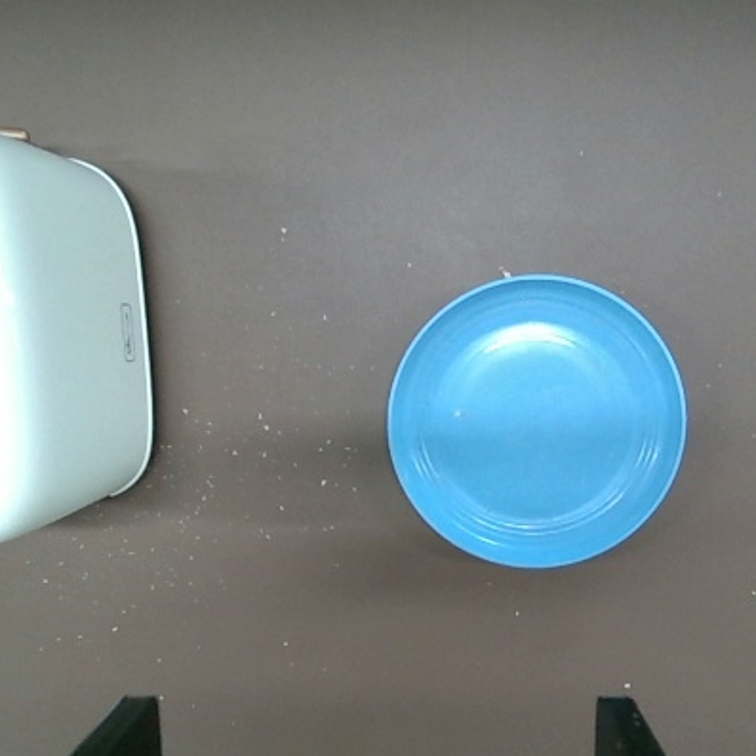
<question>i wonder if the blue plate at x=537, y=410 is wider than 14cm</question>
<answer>Yes</answer>
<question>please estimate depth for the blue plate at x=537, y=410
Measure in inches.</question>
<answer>About 20.1in</answer>
